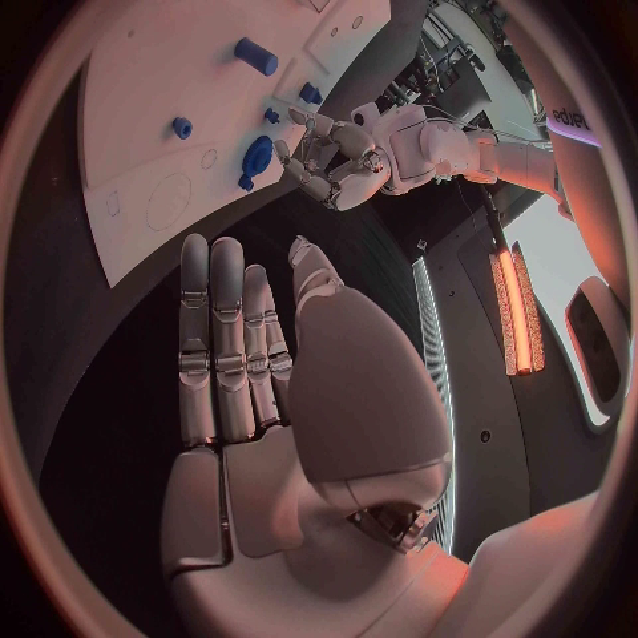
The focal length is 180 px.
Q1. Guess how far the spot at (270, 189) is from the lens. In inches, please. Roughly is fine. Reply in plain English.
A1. The spot at (270, 189) sits about 16 in away.

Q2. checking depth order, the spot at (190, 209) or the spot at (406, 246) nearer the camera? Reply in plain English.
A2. Going with the spot at (190, 209).

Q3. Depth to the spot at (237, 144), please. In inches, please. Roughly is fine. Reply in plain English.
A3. Roughly 7 in.

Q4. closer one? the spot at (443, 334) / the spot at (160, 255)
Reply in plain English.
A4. The spot at (160, 255) is closest.

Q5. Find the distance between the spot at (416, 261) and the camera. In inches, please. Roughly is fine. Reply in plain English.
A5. Depth: 115 in.

